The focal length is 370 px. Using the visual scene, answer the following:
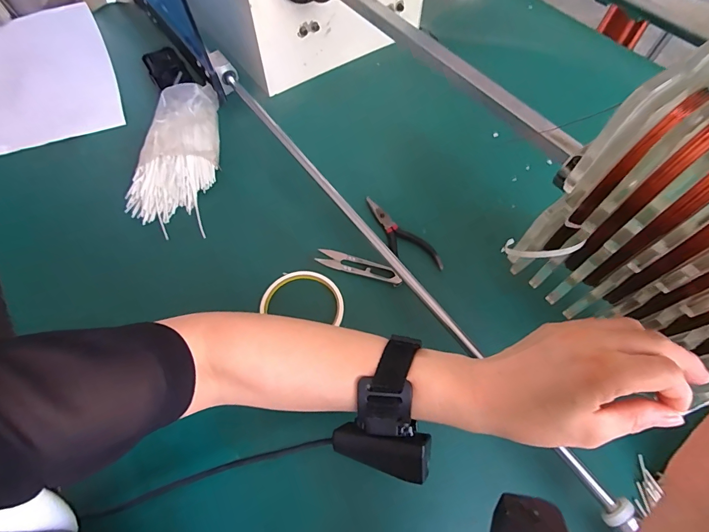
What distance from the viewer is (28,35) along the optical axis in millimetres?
669

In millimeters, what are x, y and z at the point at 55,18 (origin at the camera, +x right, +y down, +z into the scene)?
(-556, -459, 687)

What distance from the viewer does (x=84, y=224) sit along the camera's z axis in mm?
461

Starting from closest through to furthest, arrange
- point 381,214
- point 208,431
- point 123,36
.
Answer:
1. point 208,431
2. point 381,214
3. point 123,36

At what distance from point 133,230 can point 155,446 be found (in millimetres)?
265

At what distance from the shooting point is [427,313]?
403 millimetres

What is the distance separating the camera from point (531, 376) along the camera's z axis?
22.0 centimetres

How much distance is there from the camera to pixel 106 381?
213mm

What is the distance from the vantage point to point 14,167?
1.653 ft

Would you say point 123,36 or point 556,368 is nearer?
point 556,368

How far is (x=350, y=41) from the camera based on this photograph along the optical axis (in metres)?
0.60

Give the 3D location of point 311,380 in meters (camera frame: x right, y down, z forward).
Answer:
(-0.029, 0.078, 0.251)

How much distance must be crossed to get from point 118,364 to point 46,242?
33.4cm

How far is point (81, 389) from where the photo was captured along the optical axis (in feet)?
0.67

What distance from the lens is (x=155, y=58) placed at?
1.935 feet

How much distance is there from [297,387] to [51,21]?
2.821 feet

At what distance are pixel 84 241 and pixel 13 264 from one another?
0.243 ft

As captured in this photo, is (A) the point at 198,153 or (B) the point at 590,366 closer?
(B) the point at 590,366

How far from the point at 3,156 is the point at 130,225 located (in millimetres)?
237

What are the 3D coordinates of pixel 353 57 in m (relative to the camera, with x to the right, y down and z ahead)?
(-0.001, -0.352, 0.624)

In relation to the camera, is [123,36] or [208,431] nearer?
[208,431]

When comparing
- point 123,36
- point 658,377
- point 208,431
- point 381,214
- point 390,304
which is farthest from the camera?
point 123,36

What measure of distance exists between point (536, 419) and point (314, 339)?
5.81 inches
